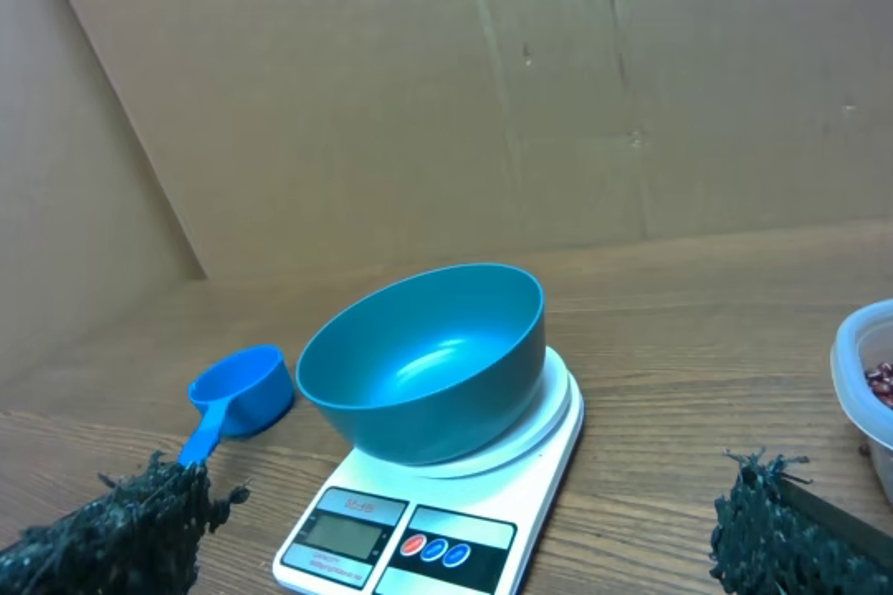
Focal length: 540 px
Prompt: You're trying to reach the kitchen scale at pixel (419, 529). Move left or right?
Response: I'd say left.

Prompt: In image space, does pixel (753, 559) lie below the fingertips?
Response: Yes.

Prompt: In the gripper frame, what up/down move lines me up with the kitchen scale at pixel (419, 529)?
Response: For the arm to point straight at the kitchen scale at pixel (419, 529), its up/down shift in gripper coordinates is 18.0 centimeters down.

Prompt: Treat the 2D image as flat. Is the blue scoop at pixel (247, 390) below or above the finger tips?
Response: In the 2D image, the blue scoop at pixel (247, 390) is above the finger tips.

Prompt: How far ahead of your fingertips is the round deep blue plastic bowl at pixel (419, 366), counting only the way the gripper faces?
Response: 28.7 centimeters in the pointing direction.

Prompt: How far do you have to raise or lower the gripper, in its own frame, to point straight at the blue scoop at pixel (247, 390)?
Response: The TCP, moving up or down in the gripper's frame to center on the blue scoop at pixel (247, 390), needs to go 19.6 centimeters down.

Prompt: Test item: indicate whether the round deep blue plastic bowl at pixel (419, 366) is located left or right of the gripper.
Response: From what I can see, left.

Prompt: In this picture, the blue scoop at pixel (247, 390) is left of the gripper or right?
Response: Pretty sure it's left.

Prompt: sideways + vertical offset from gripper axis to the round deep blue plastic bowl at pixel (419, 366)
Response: It's 4.3 centimeters to the left and 15.4 centimeters down.

